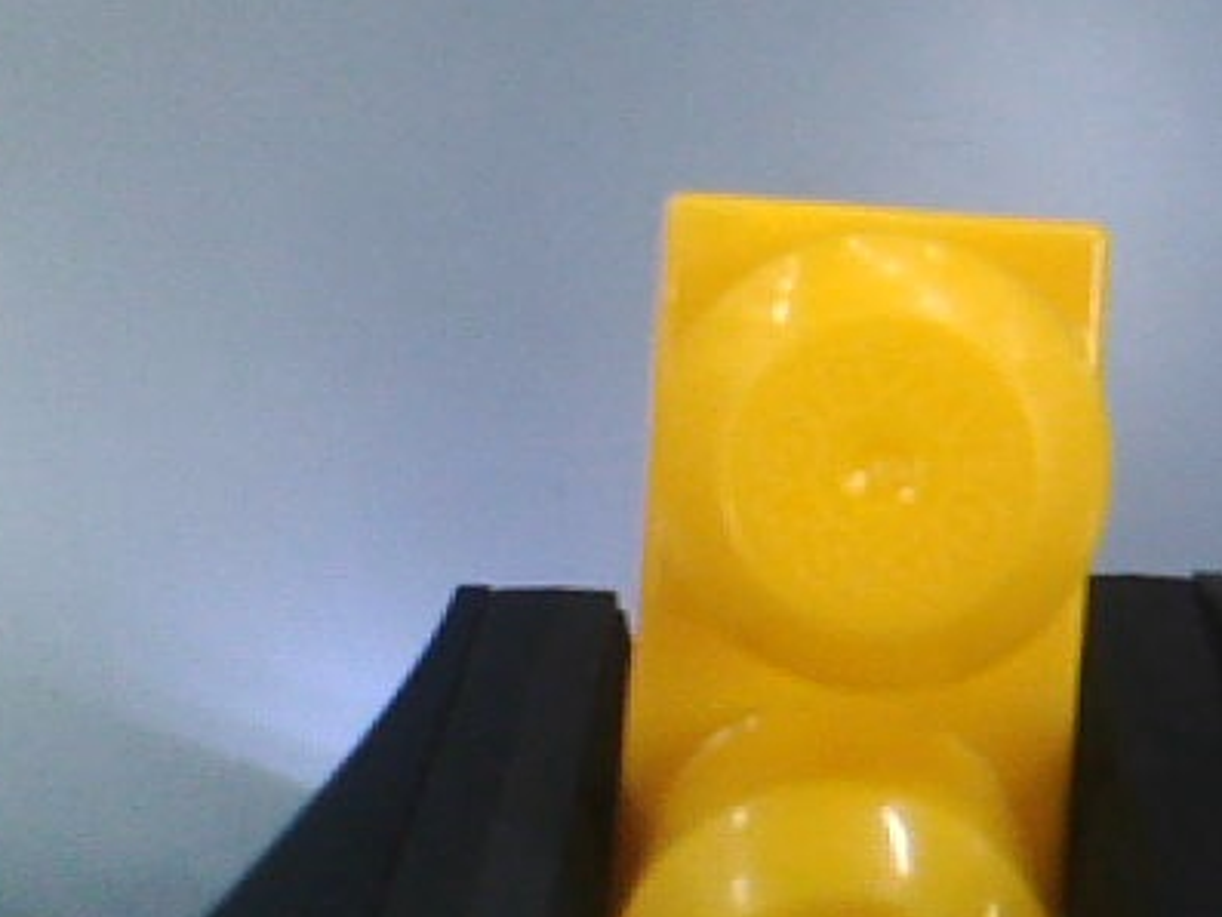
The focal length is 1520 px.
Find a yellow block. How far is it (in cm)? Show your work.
Position in the image: (878, 463)
Edge pixels: (640, 632), (1076, 667)
Apparent size = √((1076 − 640)² + (667 − 632)²) = 437 px
Real size ≈ 3.3 cm
Distance from the camera = focal length × real size / apparent size = 1520 × 3.3 / 437 = 11.5 cm
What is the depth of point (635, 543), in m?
0.92
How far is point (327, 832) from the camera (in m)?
0.10
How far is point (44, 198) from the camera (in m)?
1.10
